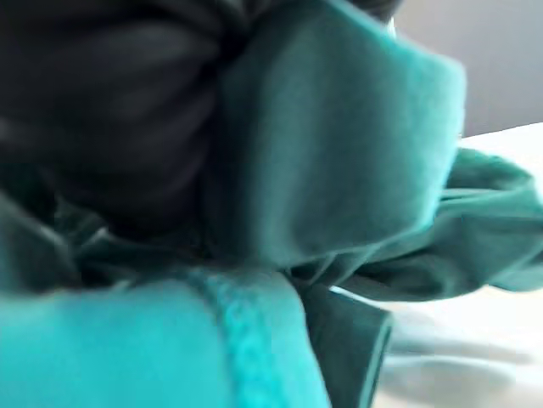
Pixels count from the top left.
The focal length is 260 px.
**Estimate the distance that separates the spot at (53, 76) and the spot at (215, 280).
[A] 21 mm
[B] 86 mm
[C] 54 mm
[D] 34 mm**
C

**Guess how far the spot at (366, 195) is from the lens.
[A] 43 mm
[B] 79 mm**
B

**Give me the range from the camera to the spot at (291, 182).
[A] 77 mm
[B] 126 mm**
A

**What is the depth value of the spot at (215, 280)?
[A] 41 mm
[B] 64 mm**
B

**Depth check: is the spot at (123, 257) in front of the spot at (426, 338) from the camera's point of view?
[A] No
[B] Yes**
B

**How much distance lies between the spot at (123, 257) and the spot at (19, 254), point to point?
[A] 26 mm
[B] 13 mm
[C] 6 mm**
A

